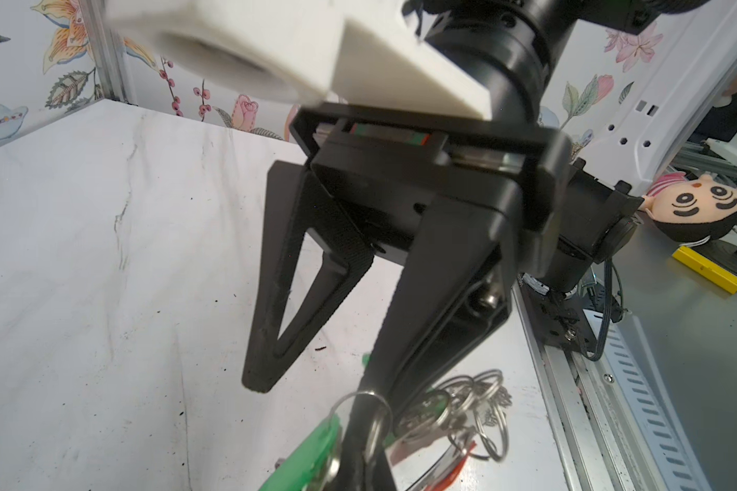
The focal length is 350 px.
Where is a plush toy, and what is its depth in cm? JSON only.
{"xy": [696, 210], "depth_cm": 57.2}
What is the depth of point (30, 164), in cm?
45.4
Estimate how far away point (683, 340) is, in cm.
43.7
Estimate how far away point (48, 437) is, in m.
0.242
